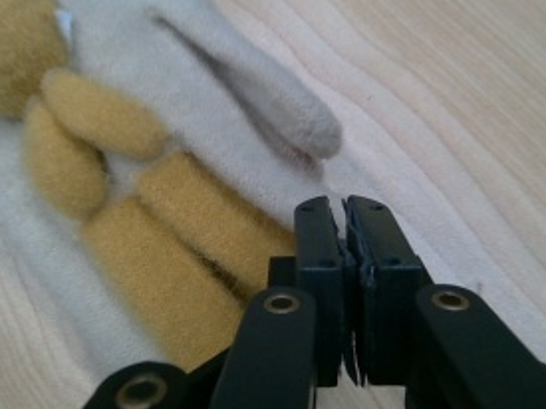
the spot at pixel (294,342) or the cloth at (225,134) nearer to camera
the spot at pixel (294,342)
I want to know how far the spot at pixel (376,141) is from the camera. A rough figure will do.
around 15 centimeters
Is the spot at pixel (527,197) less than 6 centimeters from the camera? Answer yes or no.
no
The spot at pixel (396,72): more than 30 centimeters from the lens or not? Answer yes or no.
no
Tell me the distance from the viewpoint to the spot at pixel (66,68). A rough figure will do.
around 14 centimeters
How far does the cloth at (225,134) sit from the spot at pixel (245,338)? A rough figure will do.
around 6 centimeters
